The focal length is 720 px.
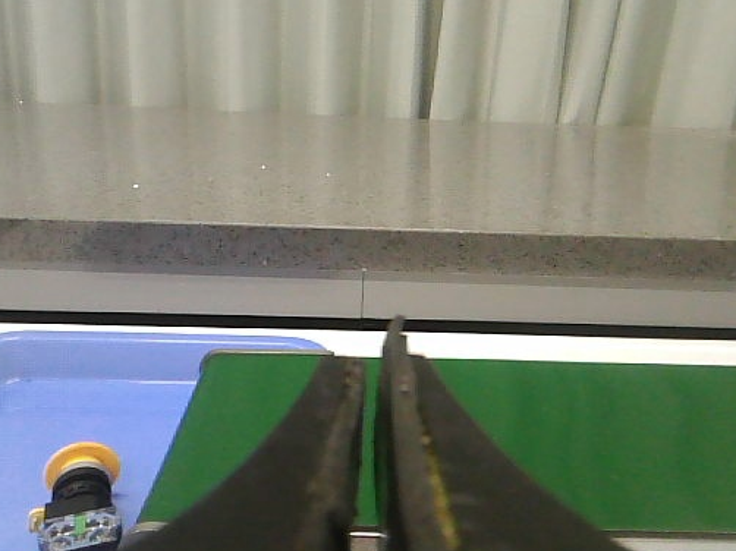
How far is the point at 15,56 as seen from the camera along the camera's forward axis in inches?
44.22

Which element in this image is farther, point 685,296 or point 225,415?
point 685,296

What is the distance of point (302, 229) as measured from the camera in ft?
1.989

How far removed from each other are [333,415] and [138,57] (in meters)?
1.141

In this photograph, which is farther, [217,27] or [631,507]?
[217,27]

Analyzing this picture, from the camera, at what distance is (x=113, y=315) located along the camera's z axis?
64.2 cm

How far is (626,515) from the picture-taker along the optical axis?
32.2 centimetres

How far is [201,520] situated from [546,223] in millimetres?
596

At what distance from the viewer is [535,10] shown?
1.078 meters

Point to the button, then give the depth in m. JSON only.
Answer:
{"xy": [81, 504], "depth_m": 0.372}

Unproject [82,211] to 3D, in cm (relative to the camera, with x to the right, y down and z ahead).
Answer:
(-24.6, -5.5, 62.5)

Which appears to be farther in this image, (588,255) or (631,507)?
(588,255)

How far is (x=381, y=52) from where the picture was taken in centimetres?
111.4

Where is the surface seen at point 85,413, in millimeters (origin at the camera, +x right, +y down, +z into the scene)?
(-191, 93, 499)

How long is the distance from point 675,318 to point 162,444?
0.441 m

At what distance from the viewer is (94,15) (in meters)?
1.097

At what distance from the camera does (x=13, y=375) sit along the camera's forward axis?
0.537 metres

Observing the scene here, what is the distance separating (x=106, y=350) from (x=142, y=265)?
0.336 feet
